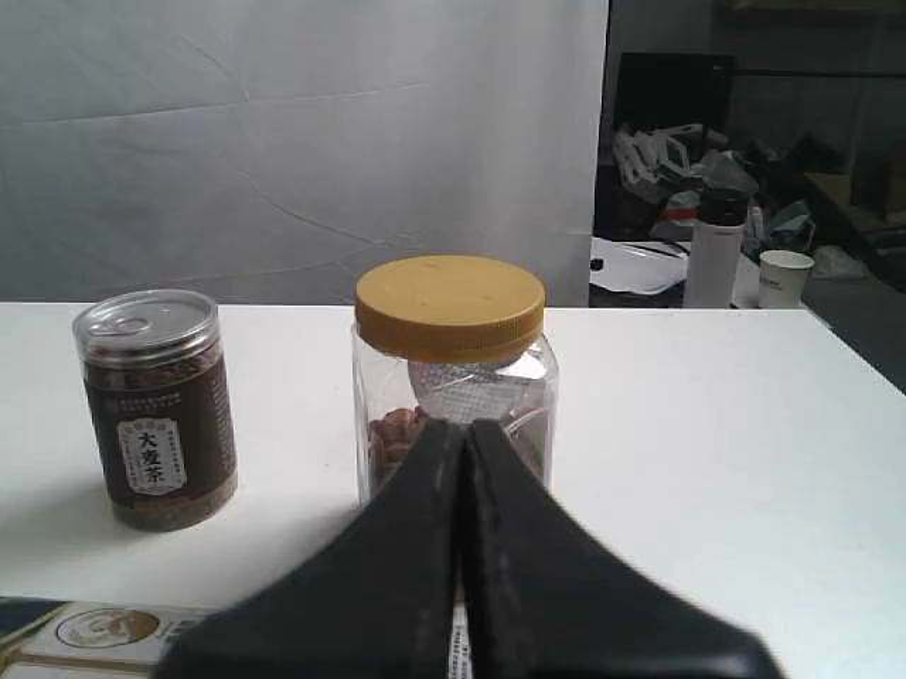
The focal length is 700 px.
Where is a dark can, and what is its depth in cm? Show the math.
Position in the image: (155, 408)
Opposite edges: (139, 291), (187, 527)
Apparent size = √((187 − 139)² + (527 − 291)²) = 241 px
Actual size ≈ 14.4 cm
Depth = focal length × actual size / apparent size = 700 × 14.4 / 241 = 41.8 cm
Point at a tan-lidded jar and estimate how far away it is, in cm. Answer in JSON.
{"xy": [449, 306], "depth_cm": 32.6}
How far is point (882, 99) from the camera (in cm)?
339.8
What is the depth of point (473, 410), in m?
0.323
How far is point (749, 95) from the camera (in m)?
3.534
